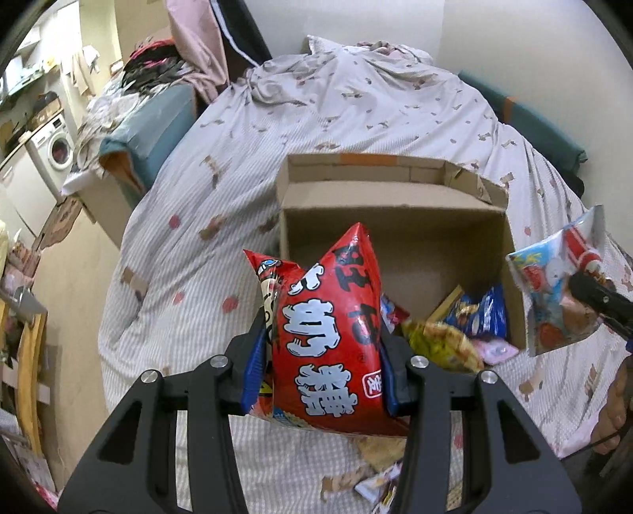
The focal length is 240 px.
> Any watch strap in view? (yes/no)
no
> Determine whether the spot at pixel [166, 287] is located at a distance greater than 10cm from the camera. (yes/no)
yes
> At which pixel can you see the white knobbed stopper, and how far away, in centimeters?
The camera can't see the white knobbed stopper from here.
> i need the depth for the spot at pixel [366, 294]
Roughly is fine.
roughly 9cm
